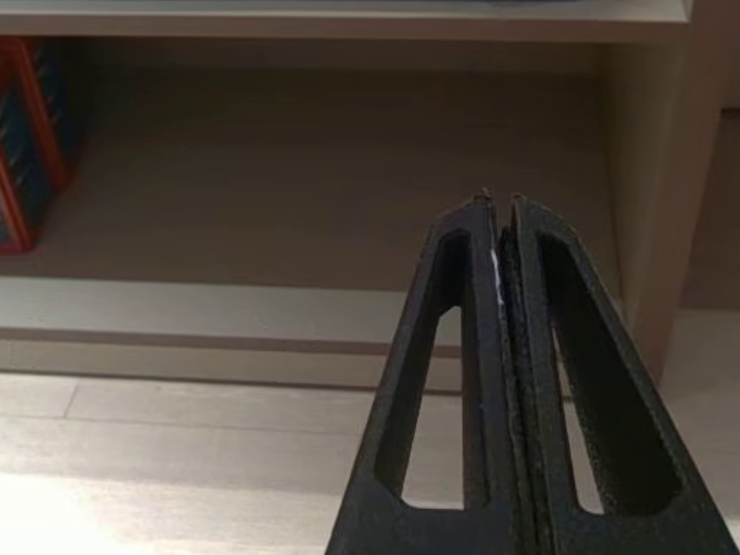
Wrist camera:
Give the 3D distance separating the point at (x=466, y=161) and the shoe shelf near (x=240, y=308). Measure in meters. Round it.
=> 0.33
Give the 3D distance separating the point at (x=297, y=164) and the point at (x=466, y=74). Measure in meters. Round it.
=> 0.28
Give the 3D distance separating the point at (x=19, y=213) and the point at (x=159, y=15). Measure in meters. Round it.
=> 0.40
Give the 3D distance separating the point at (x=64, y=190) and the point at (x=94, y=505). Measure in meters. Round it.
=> 0.40
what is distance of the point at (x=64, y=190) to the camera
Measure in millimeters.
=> 1125
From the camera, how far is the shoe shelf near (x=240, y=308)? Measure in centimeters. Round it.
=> 97
